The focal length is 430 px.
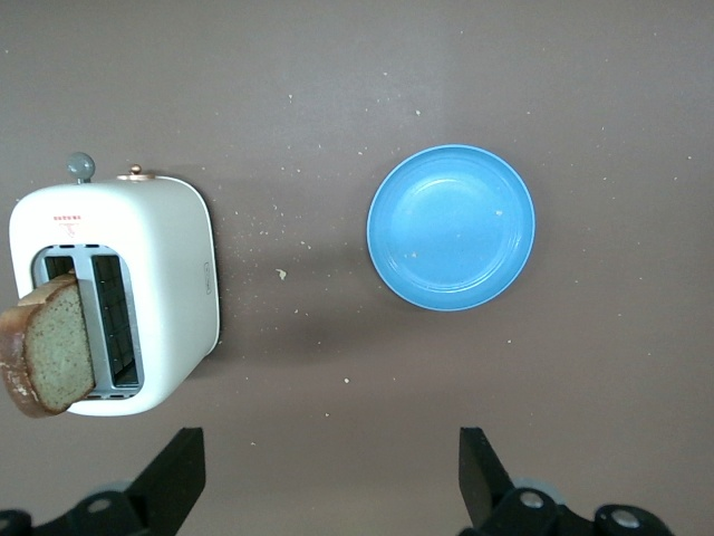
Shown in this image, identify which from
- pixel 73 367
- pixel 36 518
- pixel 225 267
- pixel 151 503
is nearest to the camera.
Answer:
pixel 151 503

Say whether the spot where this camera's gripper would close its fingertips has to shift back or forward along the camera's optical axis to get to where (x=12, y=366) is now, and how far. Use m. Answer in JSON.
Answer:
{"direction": "forward", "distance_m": 0.158}

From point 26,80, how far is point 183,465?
0.561 m

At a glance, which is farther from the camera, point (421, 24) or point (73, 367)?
point (421, 24)

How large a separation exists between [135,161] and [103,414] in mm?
288

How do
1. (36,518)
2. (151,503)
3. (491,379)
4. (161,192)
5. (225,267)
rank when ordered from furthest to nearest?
(36,518)
(491,379)
(225,267)
(161,192)
(151,503)

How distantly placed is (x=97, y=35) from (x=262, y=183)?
9.53 inches

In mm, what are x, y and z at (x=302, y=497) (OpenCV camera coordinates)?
(-84, 328, 626)

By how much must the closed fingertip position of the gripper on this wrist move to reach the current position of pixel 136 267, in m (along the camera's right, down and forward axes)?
(-0.187, -0.067, 0.215)

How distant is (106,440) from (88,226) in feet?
1.249

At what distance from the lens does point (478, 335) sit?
1.867 ft

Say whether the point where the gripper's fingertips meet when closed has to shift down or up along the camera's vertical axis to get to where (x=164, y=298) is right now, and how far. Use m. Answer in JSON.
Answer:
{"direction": "up", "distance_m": 0.038}

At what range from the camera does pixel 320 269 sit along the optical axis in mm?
546

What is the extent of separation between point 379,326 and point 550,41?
1.282ft

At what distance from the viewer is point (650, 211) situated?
1.746ft

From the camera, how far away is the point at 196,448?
0.144m

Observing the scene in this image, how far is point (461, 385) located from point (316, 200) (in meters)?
0.313

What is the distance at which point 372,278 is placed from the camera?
55.0 centimetres

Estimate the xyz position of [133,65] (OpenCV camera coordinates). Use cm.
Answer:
(-25.9, -23.6, 48.9)

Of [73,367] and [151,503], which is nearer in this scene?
[151,503]

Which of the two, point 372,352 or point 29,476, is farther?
point 29,476

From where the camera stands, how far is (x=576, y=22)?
482 millimetres

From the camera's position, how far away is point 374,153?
0.514m

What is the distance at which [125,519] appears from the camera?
9.7cm

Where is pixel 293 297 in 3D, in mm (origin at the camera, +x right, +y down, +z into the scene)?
(-85, 32, 555)

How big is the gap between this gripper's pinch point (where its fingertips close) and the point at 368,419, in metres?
0.455

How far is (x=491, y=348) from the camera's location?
57.4cm
